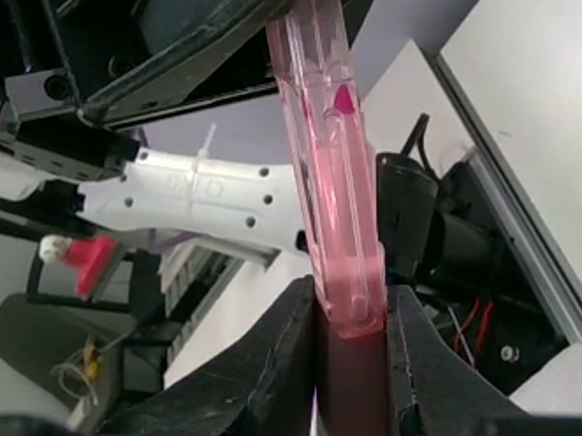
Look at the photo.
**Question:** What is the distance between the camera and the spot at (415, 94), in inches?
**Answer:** Roughly 26.3 inches.

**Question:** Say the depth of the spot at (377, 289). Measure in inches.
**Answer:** Maybe 4.8 inches.

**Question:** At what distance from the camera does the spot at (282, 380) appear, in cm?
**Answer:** Depth: 9.3 centimeters.

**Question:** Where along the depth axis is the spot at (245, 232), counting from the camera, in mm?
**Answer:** Depth: 469 millimeters.

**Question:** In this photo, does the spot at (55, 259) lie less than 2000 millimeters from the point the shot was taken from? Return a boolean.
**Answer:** True

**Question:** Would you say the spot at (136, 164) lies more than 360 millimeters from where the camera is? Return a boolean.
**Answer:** True

